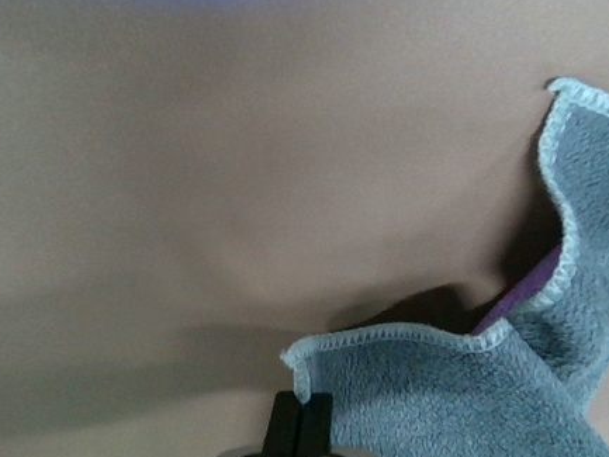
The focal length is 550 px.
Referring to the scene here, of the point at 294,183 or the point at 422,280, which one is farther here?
the point at 422,280

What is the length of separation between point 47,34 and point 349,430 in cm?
13.3

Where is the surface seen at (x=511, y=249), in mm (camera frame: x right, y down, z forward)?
(66, 7, 169)

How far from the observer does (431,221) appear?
16.0 centimetres

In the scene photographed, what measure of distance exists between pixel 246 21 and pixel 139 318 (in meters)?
0.092

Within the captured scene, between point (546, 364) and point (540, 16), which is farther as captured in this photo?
point (546, 364)

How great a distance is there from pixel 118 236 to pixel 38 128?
34mm

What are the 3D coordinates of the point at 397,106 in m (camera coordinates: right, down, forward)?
(0.024, -0.032, 0.140)

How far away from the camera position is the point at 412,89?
138 mm

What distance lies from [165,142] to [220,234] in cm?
3.0

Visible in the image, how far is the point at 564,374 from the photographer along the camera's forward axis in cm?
15.7

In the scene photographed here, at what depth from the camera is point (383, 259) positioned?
16.5 cm

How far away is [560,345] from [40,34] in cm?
15.5

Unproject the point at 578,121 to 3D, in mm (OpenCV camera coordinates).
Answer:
(76, -30, 144)

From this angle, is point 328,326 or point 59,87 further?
point 328,326

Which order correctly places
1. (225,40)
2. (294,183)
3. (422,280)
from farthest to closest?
1. (422,280)
2. (294,183)
3. (225,40)

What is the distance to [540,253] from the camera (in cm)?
17.1

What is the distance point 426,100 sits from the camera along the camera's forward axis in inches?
5.52

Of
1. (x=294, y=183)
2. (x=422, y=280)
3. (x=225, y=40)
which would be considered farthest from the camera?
(x=422, y=280)

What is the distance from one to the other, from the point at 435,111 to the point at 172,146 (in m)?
0.069

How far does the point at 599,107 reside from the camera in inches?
5.59

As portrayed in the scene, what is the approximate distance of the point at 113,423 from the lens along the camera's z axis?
7.36 inches

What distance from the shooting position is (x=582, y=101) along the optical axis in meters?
0.142
